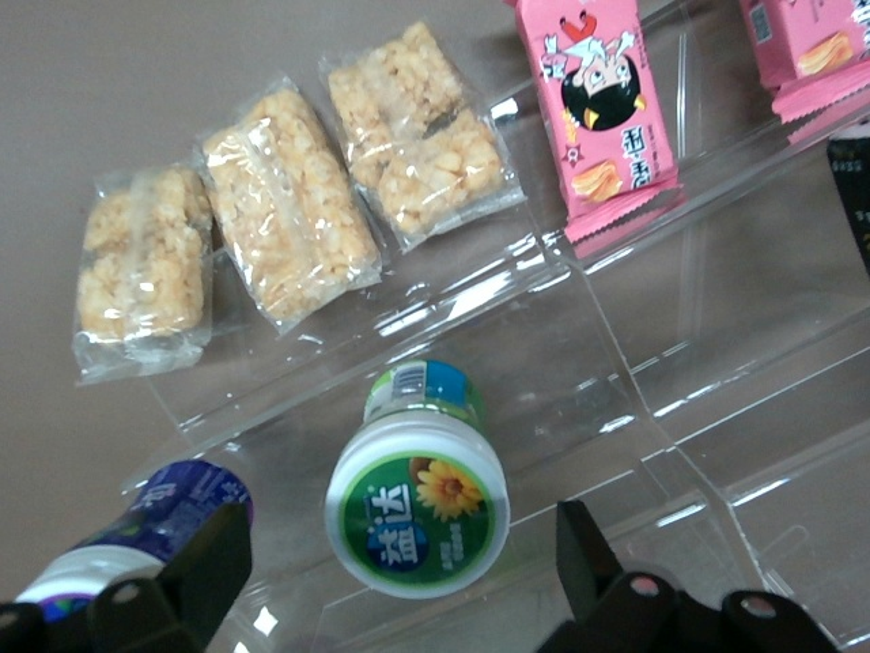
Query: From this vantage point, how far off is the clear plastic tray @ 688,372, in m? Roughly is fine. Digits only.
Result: 0.32
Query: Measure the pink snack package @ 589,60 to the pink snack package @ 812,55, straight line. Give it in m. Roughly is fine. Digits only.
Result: 0.10
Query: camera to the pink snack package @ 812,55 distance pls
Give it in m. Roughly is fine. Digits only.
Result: 0.22
